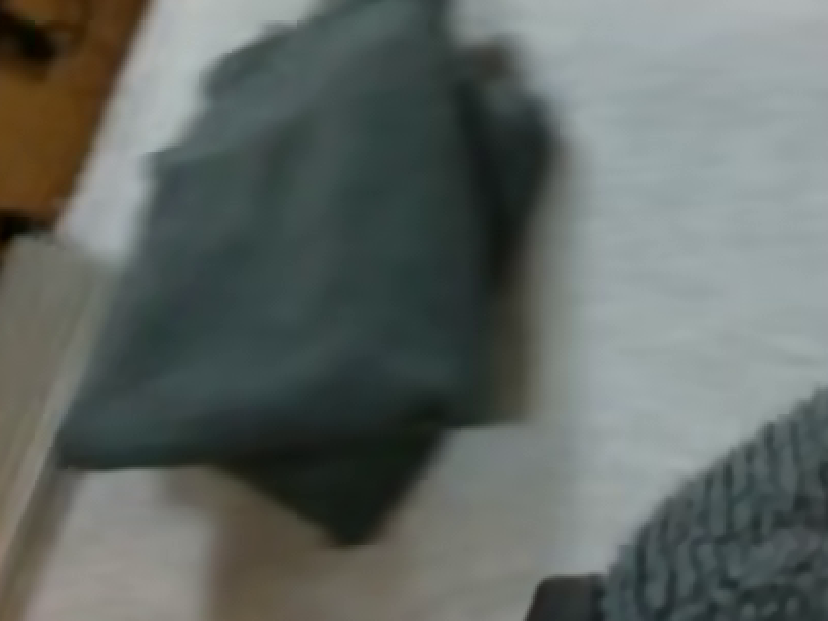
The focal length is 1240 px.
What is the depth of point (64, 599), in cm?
44.2
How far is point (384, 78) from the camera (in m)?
0.340
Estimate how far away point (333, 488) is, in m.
0.362
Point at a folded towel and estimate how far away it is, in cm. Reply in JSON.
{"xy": [312, 277], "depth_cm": 33.0}
